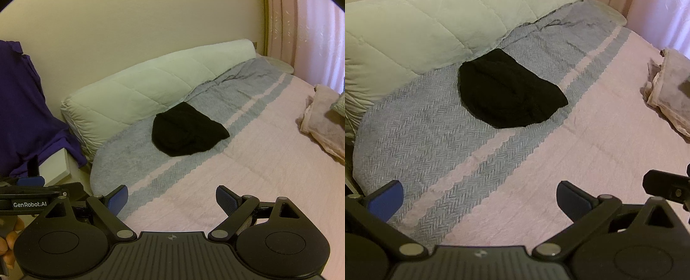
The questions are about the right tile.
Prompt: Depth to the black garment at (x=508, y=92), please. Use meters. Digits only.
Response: 0.605

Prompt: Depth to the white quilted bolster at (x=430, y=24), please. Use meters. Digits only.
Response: 0.540

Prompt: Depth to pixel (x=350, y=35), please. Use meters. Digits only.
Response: 0.390

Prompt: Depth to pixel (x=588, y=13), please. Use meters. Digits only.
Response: 1.188

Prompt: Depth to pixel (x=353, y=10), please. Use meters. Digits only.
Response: 0.386

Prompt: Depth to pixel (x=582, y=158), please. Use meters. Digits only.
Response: 0.567

